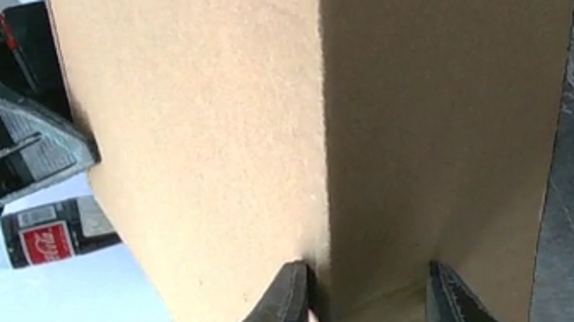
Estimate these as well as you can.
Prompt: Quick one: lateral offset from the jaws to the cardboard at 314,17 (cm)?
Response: Estimate: 0.9 cm to the left.

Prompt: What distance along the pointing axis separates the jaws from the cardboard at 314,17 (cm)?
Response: Still 1.0 cm.

